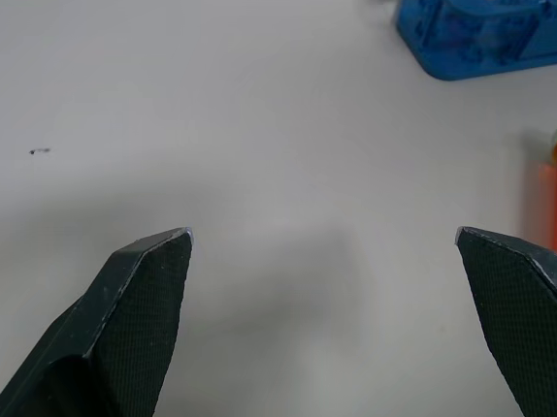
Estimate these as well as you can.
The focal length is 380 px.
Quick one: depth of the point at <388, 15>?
27.1 cm.
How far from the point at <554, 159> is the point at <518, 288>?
15.4 cm.
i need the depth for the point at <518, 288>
7.3 cm.
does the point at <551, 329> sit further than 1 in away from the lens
Yes.
